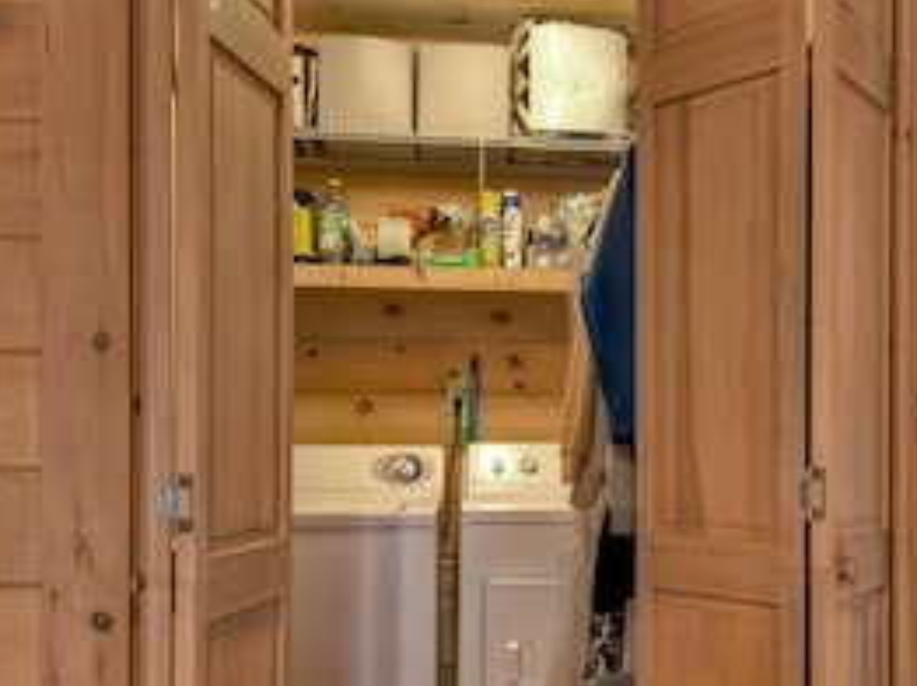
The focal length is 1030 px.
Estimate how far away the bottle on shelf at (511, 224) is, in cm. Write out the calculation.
Edge pixels: (510, 188), (514, 269)
Physical size ≈ 21.6 cm
Size in pixels = √((514 - 510)² + (269 - 188)²) = 81 px
Distance from the camera = focal length · physical size / size in pixels = 1030 · 21.6 / 81 = 274.7 cm
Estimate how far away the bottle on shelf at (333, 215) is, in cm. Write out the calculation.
Edge pixels: (333, 179), (336, 262)
Physical size ≈ 21.9 cm
Size in pixels = √((336 - 333)² + (262 - 179)²) = 83 px
Distance from the camera = focal length · physical size / size in pixels = 1030 · 21.9 / 83 = 271.8 cm
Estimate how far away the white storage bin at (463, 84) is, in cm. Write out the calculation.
Edge pixels: (463, 42), (463, 138)
Physical size ≈ 26.0 cm
Size in pixels = 138 - 42 = 96 px
Distance from the camera = focal length · physical size / size in pixels = 1030 · 26.0 / 96 = 279.0 cm
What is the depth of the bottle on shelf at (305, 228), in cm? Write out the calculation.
Edge pixels: (305, 188), (304, 261)
Physical size ≈ 19.4 cm
Size in pixels = √((305 - 304)² + (261 - 188)²) = 73 px
Distance from the camera = focal length · physical size / size in pixels = 1030 · 19.4 / 73 = 273.7 cm
